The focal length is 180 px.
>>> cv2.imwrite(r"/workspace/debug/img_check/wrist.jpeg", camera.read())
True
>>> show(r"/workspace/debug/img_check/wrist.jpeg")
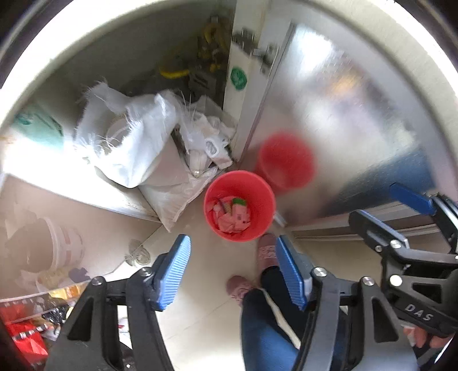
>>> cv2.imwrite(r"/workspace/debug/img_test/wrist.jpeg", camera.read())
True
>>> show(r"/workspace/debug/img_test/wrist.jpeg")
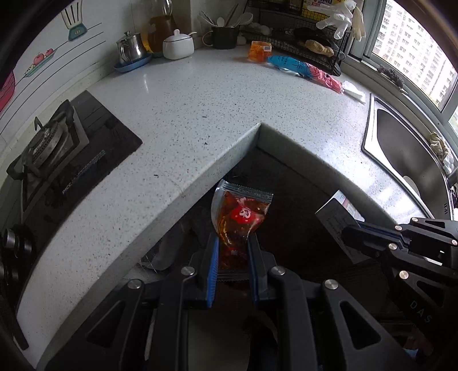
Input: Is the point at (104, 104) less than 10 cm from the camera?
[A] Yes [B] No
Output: B
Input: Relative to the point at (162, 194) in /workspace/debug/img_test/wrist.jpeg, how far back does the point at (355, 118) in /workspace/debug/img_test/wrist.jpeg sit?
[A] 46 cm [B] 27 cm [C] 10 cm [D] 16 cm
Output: C
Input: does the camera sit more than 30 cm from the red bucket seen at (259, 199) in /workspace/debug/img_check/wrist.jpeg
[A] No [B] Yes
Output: B
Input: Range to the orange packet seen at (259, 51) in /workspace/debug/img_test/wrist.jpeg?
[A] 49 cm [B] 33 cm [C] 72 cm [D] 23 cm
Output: B
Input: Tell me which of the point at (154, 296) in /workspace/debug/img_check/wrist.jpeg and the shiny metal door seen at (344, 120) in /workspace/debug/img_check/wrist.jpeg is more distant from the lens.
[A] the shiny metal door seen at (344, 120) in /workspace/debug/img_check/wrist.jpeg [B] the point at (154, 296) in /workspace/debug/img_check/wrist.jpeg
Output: A
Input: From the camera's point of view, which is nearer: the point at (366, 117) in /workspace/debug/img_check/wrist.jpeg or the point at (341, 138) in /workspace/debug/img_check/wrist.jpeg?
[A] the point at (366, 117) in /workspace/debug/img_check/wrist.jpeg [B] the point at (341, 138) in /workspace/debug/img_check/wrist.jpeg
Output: A
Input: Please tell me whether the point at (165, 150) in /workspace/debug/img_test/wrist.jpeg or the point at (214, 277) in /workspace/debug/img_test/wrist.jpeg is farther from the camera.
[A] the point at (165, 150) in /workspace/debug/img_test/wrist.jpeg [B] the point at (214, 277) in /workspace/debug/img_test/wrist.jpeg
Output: A
